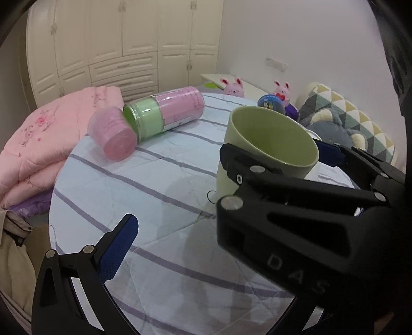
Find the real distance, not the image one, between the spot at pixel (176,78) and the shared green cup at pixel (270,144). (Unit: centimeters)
approximately 195.8 cm
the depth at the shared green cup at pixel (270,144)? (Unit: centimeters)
approximately 15.5 cm
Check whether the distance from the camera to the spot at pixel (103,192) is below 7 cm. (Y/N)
N
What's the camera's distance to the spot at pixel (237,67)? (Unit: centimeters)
approximately 149.6 cm
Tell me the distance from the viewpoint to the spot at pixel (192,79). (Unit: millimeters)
approximately 1828 mm
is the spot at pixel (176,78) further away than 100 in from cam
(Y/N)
N
